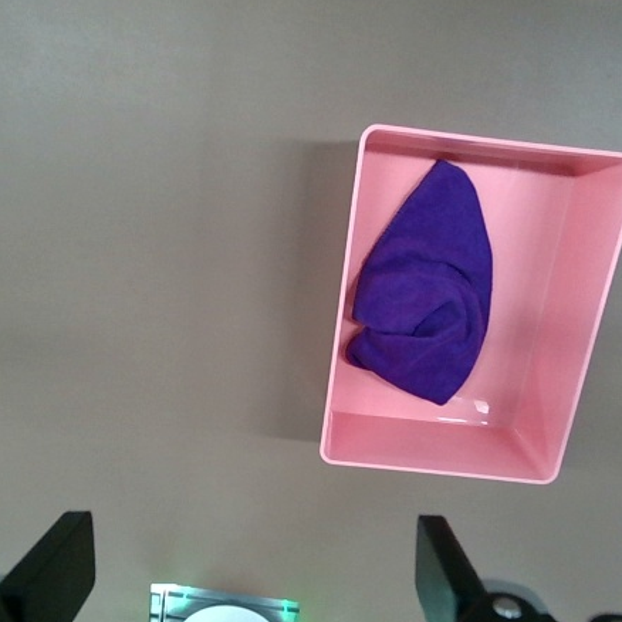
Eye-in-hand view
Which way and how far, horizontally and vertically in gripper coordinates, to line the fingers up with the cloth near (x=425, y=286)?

right: 0.145 m, up: 0.055 m

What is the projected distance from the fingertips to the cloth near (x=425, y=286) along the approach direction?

0.404 m

